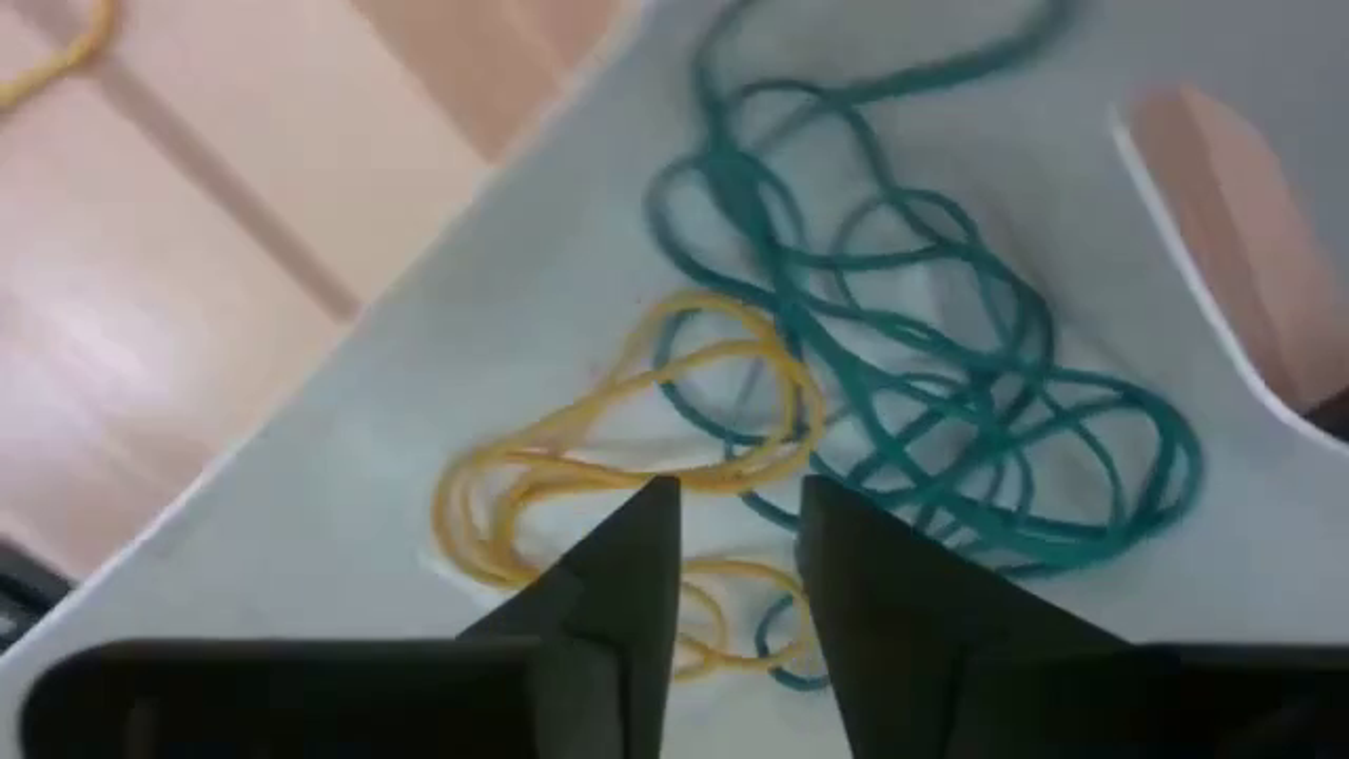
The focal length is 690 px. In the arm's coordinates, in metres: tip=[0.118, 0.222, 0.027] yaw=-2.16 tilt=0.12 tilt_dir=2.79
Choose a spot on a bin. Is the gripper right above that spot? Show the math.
Bin: pixel (382, 391)
Where the gripper would land: (723, 386)
Gap right in the image ≈ -0.071 m
Gap up in the image ≈ 0.000 m
Image right, in the arm's axes = (cos(yaw), sin(yaw)) = (cos(-2.16), sin(-2.16)) = (-0.556, -0.831)
Image up, in the arm's axes = (-sin(yaw), cos(yaw)) = (0.831, -0.556)
Move = gap right × image right + gap up × image up = -0.071 × (-0.556, -0.831) + 0.000 × (0.831, -0.556) = (0.039, 0.059) m
Goal = tip + move = (0.118, 0.222) + (0.039, 0.059) = (0.157, 0.281) m
Distance to move = √(0.039² + 0.059²) = 0.071 m
Lined up (within 0.02 m)? 0.071 ≥ 0.02, so no
